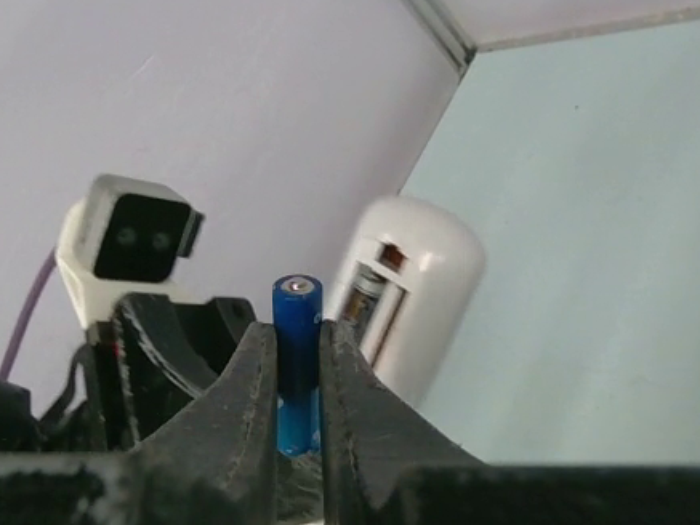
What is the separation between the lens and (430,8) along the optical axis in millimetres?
928

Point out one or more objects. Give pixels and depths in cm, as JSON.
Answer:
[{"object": "remote control", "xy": [412, 284], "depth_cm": 21.1}, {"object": "blue battery", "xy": [298, 332], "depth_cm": 13.8}]

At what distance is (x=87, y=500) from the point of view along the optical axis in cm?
3.3

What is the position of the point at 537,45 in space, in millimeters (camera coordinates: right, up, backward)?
(230, 269, -868)

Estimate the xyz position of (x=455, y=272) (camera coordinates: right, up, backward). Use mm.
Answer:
(31, -3, -209)

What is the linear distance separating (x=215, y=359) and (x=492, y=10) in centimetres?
74.6

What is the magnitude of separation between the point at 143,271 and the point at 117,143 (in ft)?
1.43

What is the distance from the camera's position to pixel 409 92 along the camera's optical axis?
0.95 metres

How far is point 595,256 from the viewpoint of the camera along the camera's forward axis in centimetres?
63.7

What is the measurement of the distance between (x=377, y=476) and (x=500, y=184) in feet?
2.37

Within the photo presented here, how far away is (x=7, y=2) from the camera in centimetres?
61.3

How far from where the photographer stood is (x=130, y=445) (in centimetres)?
25.3

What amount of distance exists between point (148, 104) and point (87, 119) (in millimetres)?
68

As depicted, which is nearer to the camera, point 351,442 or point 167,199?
point 351,442

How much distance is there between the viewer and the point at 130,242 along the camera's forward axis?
0.969 ft

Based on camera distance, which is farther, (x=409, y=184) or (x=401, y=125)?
(x=401, y=125)

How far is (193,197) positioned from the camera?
75.7cm

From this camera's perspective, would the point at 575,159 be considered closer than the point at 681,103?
No
